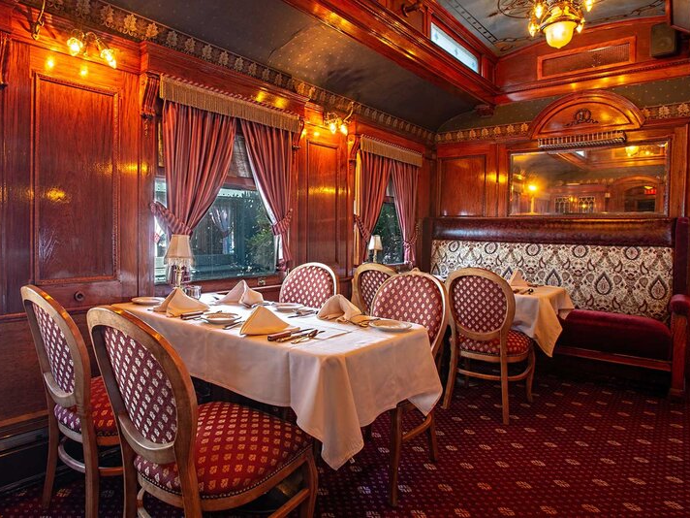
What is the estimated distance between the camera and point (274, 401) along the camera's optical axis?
211 cm

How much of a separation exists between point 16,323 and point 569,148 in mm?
5721

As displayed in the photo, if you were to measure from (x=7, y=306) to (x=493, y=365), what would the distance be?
4085 millimetres

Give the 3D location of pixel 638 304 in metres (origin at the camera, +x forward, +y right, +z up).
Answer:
(5.06, 3.07, -0.47)

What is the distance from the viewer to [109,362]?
5.56ft

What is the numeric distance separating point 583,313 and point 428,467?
2876 mm

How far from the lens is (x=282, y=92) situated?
4430mm

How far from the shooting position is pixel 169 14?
11.1ft

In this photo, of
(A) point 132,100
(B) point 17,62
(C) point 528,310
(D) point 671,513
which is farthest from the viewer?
(C) point 528,310

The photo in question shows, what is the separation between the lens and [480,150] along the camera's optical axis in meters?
6.39

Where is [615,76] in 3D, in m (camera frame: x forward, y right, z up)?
(5.38, 3.02, 2.03)

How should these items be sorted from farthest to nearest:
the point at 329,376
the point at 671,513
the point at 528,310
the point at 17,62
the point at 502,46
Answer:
the point at 502,46
the point at 528,310
the point at 17,62
the point at 671,513
the point at 329,376

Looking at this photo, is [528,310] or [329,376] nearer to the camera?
[329,376]

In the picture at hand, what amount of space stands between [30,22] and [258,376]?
2503 mm

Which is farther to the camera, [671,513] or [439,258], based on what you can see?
[439,258]

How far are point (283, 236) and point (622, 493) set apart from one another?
321 cm

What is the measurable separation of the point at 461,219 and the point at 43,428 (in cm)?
515

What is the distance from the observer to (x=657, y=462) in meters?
2.93

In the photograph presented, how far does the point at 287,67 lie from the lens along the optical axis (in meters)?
4.39

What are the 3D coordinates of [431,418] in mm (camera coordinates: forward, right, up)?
(2736, 491, -902)

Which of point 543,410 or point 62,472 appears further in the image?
point 543,410

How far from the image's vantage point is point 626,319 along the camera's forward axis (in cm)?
463

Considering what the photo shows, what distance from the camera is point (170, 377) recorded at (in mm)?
1435
